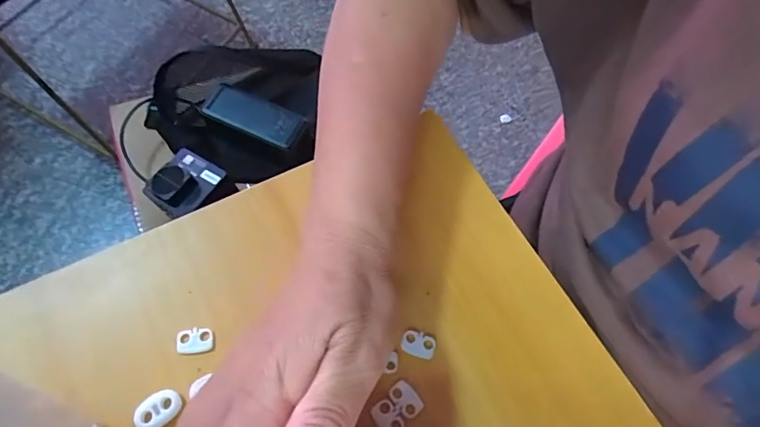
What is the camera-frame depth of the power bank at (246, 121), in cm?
60.7
